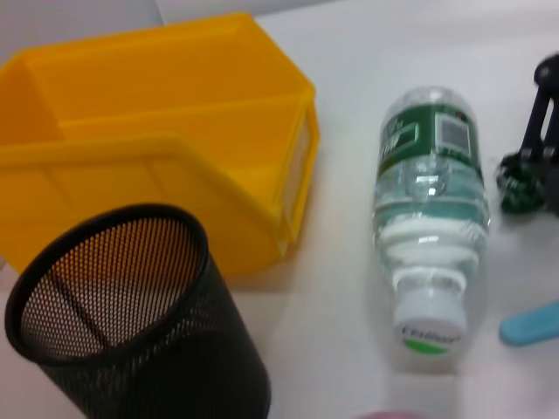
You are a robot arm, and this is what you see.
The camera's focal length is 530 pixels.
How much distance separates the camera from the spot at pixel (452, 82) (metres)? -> roughly 0.449 metres
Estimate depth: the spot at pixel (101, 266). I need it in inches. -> roughly 9.8 inches
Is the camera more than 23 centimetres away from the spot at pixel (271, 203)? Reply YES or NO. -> YES
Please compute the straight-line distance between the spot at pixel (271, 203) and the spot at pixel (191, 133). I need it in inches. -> roughly 5.7 inches
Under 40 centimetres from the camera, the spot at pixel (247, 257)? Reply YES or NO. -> YES
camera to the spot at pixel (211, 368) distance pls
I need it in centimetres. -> roughly 21.7 centimetres
